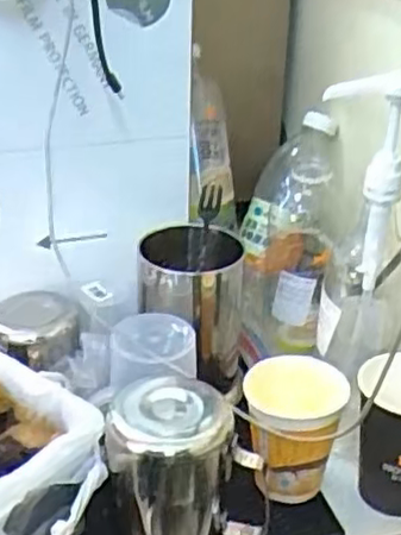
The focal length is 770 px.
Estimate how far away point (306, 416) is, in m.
0.622
